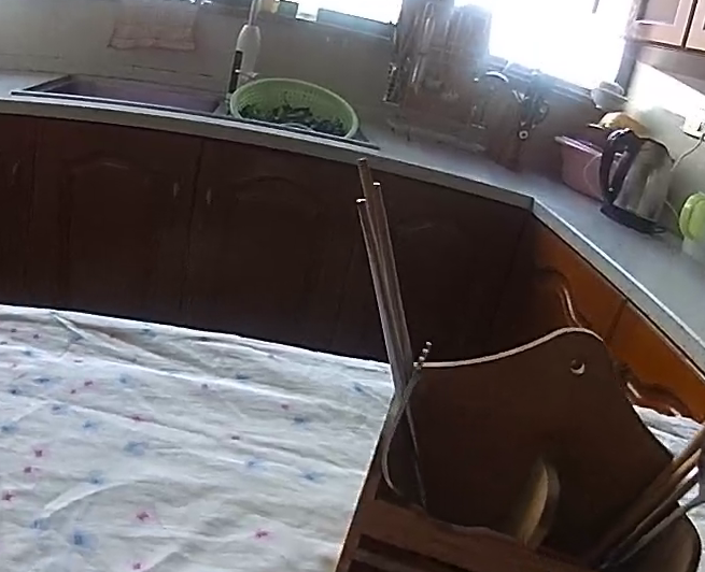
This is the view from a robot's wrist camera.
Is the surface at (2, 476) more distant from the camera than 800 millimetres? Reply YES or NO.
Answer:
NO
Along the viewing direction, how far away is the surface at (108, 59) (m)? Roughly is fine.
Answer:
Close to 1.73 metres.
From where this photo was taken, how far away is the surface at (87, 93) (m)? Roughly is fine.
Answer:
About 1.59 metres.
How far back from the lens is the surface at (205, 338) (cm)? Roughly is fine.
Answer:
56 centimetres from the camera.
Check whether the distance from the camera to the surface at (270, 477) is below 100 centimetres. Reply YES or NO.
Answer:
YES
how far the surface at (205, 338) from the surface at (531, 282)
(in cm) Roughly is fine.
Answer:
Best guess: 96 centimetres.
